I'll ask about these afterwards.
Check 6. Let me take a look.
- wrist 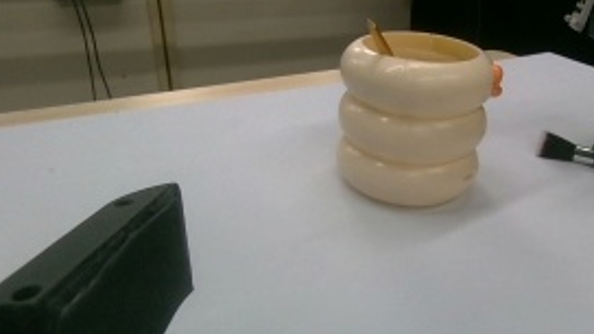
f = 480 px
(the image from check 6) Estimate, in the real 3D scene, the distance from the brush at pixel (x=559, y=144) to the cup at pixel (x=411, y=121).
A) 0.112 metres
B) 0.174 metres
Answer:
B)
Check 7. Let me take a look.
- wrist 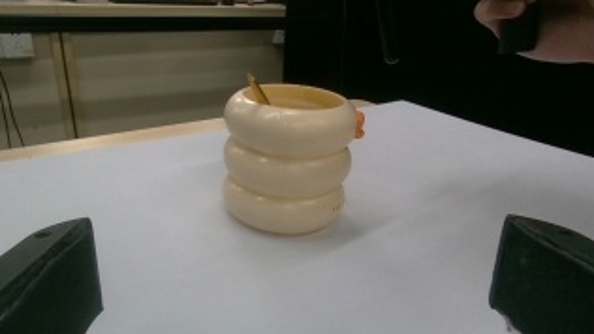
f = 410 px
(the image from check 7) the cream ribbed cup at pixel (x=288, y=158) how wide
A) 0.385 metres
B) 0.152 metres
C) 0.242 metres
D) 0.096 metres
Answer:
D)
